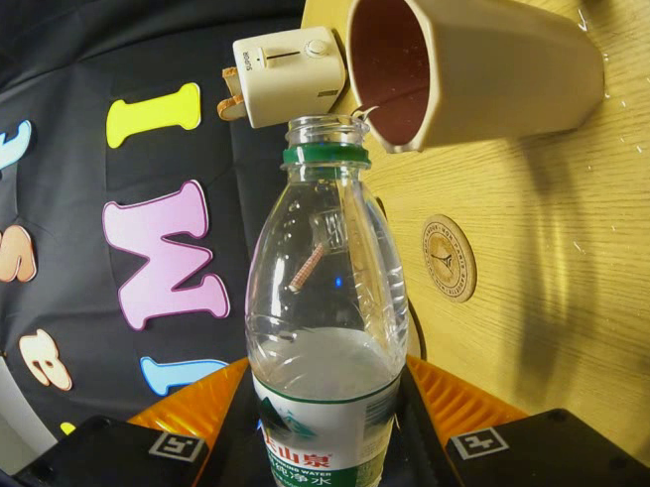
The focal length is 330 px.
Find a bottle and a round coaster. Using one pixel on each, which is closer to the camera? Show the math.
Bottle: at (325, 306), depth: about 10.0 cm
Round coaster: at (445, 245), depth: about 29.4 cm
Compare the depths: 10.0 < 29.4
Closer: bottle
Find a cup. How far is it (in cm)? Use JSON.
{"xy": [475, 68], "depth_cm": 8.4}
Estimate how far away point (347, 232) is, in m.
0.104
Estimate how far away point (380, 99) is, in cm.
14.9
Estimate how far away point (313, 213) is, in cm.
10.4
